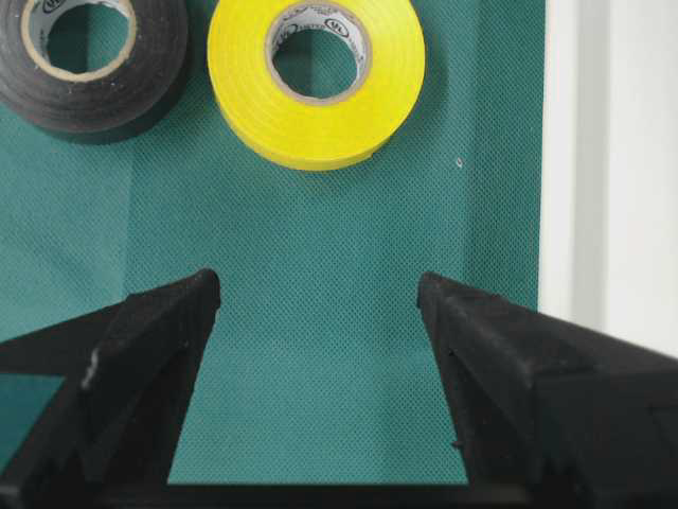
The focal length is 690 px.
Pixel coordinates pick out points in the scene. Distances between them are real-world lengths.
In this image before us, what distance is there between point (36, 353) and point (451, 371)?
7.5 centimetres

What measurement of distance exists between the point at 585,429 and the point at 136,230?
7.52 inches

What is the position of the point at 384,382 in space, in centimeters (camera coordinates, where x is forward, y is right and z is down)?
(24.5, 1.7, 4.2)

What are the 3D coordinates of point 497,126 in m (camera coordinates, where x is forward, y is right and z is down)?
(0.253, 0.060, -0.051)

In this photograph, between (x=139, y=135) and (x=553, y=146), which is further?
(x=139, y=135)

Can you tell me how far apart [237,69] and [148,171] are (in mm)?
48

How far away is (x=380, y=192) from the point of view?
0.816 feet

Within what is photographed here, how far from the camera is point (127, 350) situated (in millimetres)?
100

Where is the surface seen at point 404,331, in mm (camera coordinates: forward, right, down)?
(247, 25, 24)

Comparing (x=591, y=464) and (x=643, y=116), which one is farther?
(x=643, y=116)

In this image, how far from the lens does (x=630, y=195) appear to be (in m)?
0.256

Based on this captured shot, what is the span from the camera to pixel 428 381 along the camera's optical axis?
0.808ft

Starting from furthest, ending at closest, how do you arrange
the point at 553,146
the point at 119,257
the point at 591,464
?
the point at 119,257, the point at 553,146, the point at 591,464

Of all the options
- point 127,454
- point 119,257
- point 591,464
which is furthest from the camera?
point 119,257

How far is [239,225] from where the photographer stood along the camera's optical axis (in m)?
0.244

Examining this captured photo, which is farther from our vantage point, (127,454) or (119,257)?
(119,257)

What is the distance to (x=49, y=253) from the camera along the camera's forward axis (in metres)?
0.237

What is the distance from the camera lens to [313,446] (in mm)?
241

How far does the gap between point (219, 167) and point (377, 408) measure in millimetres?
102

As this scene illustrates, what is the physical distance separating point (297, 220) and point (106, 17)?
98 millimetres

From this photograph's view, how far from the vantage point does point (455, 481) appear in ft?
0.802

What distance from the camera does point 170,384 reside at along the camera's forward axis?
0.421ft

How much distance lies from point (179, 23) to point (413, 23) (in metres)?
0.079
